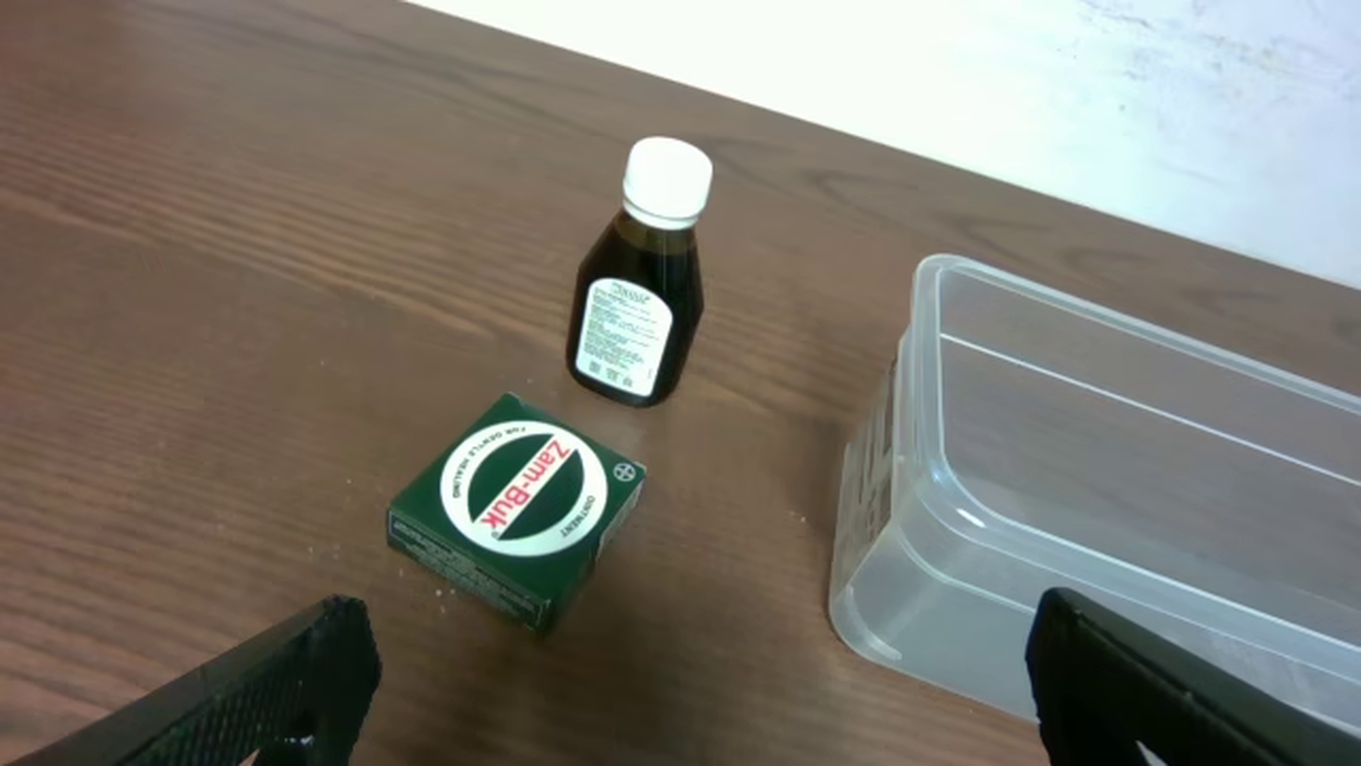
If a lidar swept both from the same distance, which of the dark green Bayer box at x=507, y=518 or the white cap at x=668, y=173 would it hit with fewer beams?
the white cap
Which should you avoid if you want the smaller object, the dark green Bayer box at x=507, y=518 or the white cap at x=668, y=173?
the dark green Bayer box
